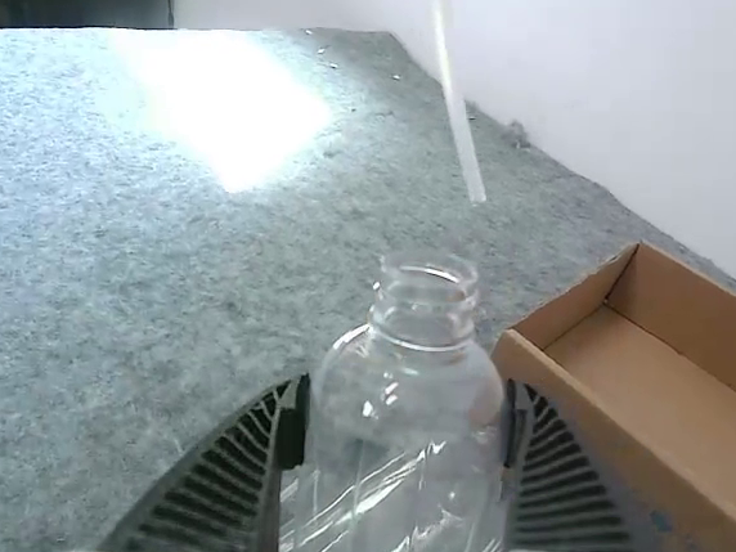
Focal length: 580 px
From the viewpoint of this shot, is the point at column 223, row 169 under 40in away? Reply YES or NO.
YES

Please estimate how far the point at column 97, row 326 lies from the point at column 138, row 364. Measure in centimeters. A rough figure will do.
Estimated: 3cm.

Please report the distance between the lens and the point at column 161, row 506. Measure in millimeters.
Depth: 88mm.

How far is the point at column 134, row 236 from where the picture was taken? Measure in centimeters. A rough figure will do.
Estimated at 34cm.

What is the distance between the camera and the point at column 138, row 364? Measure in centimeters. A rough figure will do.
The point at column 138, row 364 sits about 26cm away.

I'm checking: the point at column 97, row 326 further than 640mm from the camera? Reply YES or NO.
NO

